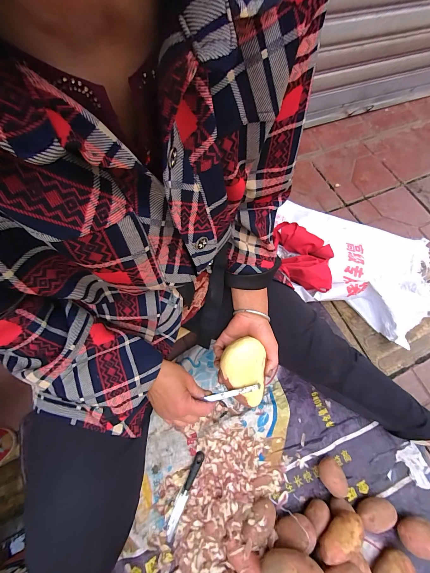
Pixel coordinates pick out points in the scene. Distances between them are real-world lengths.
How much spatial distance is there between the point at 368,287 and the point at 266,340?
486mm

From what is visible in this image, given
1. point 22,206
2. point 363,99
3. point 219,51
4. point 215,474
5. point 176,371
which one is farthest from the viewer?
point 363,99

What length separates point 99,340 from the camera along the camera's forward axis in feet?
1.123

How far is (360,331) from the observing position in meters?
0.822

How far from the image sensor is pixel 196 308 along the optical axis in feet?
1.510

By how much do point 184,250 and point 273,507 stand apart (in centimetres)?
68.5

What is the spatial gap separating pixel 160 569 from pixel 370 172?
4.871 ft

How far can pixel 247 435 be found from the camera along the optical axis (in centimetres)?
68.6

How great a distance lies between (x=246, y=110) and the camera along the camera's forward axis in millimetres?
225

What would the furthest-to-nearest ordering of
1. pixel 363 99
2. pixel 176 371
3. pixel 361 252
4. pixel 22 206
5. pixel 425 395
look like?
pixel 363 99, pixel 361 252, pixel 425 395, pixel 176 371, pixel 22 206

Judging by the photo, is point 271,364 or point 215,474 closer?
point 271,364

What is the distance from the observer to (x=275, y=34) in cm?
18.8

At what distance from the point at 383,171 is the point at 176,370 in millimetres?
1239

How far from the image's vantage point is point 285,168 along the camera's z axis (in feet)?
1.126

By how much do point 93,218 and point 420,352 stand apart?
0.997 meters

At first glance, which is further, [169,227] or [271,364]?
[271,364]

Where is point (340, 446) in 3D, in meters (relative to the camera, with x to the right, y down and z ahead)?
(0.342, 0.436, 0.692)

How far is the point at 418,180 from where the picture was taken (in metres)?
1.095

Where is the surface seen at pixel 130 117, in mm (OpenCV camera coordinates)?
(-62, -124, 187)

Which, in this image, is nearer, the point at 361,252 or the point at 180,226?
the point at 180,226

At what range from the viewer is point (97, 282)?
29.0 cm

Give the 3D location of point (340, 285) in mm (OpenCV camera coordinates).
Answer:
(380, -2, 768)
